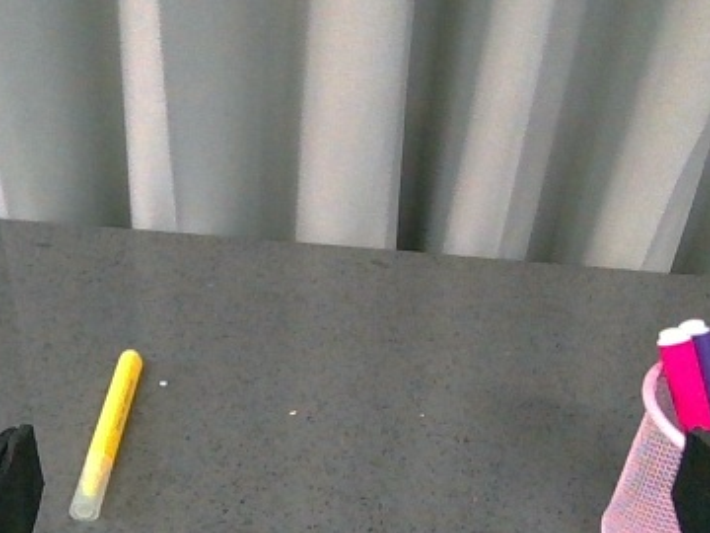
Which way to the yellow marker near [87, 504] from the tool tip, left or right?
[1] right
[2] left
2
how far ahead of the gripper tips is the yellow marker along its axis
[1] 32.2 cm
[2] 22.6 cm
2
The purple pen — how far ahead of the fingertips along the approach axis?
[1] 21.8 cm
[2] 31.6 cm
1
